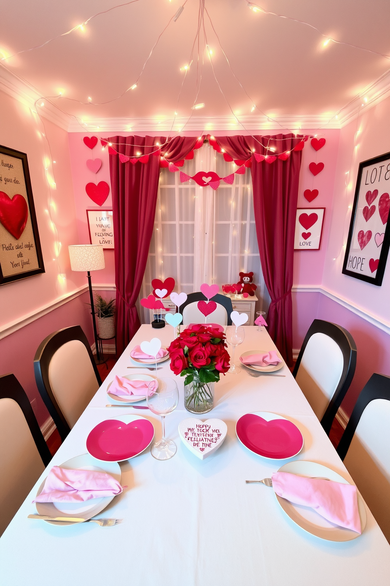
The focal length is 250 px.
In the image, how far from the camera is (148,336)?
5.76 ft

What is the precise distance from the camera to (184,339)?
3.11 feet

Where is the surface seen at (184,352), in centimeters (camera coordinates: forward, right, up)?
(96, -4, -23)

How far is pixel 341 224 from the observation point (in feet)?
7.75

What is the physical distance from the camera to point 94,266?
229 cm

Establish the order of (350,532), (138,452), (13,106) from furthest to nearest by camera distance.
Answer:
(13,106) > (138,452) > (350,532)

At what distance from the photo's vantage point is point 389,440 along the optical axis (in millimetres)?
850

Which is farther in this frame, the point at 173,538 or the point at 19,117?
the point at 19,117

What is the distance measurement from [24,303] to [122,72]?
1.73 metres

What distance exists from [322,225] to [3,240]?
2734 millimetres

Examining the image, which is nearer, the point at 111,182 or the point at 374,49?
the point at 374,49

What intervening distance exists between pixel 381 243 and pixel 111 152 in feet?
7.84

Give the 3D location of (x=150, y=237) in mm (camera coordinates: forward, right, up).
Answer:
(2545, -449, 555)

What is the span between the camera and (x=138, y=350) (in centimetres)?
151

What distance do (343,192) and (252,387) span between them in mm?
2071

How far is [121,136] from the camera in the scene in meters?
2.44

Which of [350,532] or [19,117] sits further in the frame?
[19,117]

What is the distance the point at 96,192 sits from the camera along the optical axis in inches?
102

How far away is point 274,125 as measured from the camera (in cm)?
242

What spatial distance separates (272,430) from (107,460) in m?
0.59

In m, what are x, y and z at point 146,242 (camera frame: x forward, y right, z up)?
(2.54, -0.48, 0.51)

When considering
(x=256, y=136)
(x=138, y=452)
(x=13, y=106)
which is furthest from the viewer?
(x=256, y=136)

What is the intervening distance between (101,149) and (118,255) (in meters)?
1.05
